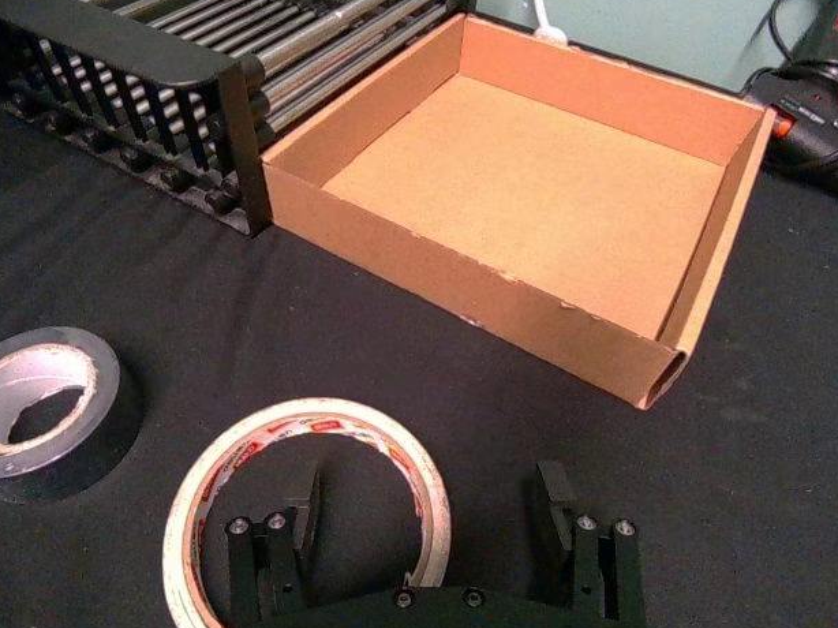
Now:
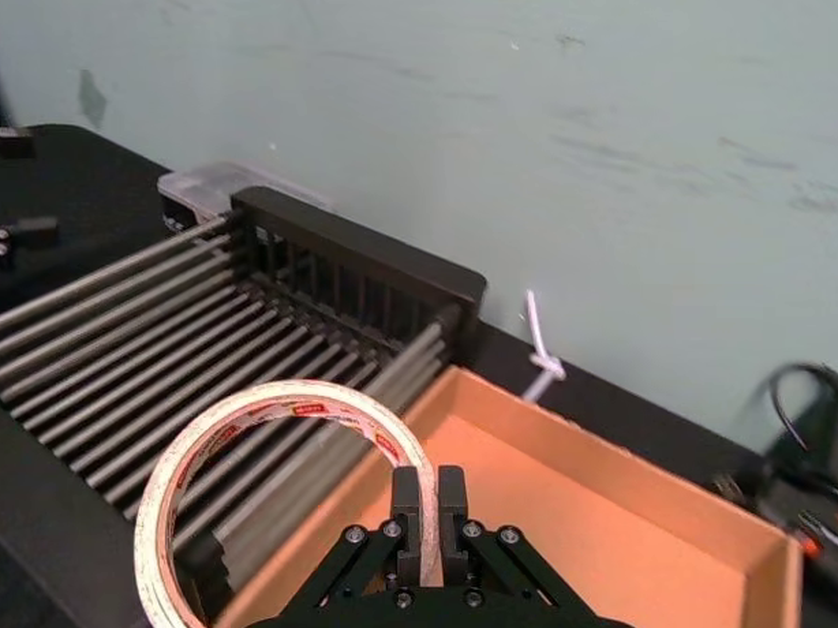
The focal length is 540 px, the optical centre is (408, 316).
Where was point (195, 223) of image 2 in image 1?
out of view
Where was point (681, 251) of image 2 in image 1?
out of view
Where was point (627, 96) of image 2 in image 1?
out of view
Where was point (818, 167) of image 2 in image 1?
out of view
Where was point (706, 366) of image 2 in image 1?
[708, 10]
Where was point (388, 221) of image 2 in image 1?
out of view
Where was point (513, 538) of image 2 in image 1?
on the gripper
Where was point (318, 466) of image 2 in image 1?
[338, 46]
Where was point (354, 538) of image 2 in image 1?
on the gripper
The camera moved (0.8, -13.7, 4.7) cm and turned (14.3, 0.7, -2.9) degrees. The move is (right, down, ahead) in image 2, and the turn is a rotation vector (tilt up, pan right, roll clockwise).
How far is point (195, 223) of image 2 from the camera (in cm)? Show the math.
Match in image 1: out of view, so can't triangulate
Depth by eye ≈ 50.1 cm
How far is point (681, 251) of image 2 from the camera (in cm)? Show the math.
Match in image 1: out of view, so can't triangulate
Depth by eye ≈ 33.9 cm
